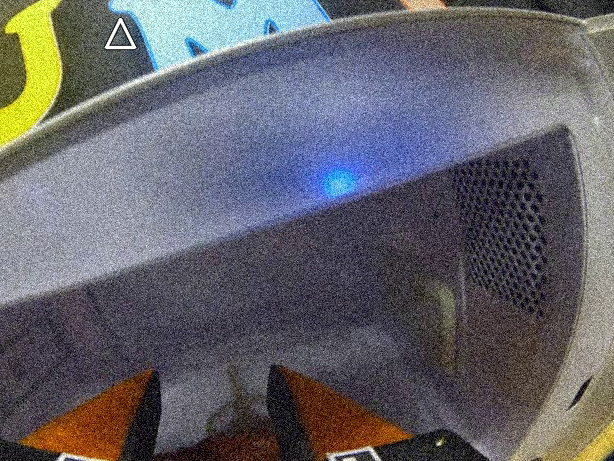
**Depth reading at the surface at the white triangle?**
roughly 39.1 centimeters

